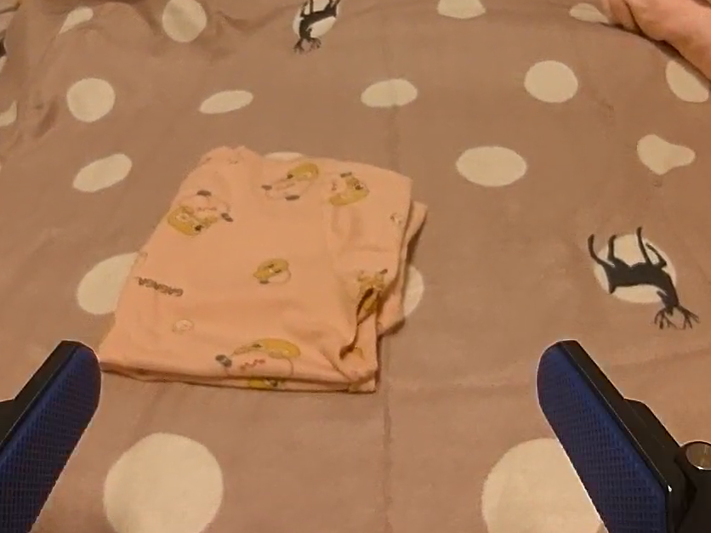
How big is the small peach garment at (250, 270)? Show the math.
Actual size ≈ 18.4 cm
Edges: (138, 256), (402, 290)
Apparent size = sqrt((402 - 138)^2 + (290 - 256)^2) = 266 px
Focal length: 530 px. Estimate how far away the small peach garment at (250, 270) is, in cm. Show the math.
Depth = focal length * actual size / apparent size = 530 * 18.4 / 266 = 36.7 cm
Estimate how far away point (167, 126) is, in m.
0.61
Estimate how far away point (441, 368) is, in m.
0.29
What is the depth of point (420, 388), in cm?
28.4
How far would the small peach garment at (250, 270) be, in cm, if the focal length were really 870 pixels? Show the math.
Depth = focal length * actual size / apparent size = 870 * 18.4 / 266 = 60.2 cm
